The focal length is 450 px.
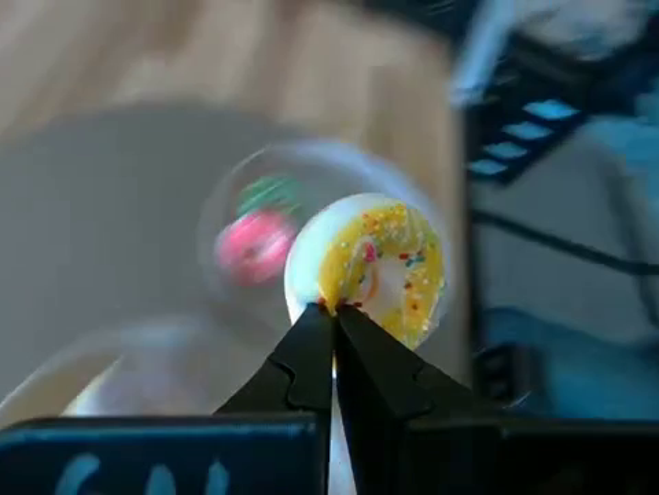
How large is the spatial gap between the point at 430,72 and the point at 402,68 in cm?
3.5

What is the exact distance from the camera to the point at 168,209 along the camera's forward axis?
30.2 cm

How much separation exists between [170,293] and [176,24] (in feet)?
0.832

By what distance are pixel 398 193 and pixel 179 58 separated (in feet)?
0.716

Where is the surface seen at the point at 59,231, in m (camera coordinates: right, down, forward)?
(-0.169, -0.010, 0.266)

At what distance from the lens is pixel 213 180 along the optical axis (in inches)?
12.82

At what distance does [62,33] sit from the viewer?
1.097 feet

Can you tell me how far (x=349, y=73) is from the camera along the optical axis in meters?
0.441

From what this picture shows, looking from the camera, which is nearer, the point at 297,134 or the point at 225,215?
the point at 225,215

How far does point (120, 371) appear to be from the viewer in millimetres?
229

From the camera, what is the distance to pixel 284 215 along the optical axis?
332 millimetres

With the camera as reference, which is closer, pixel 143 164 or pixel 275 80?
pixel 143 164

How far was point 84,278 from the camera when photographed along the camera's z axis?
260 mm

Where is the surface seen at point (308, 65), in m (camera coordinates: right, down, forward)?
(-0.021, -0.173, 0.424)

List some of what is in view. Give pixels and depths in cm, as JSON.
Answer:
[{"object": "yellow-iced donut", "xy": [338, 281], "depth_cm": 11.5}]

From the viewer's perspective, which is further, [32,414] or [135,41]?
[135,41]

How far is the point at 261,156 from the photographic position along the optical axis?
13.85 inches

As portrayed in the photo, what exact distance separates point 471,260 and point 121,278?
27.7 cm
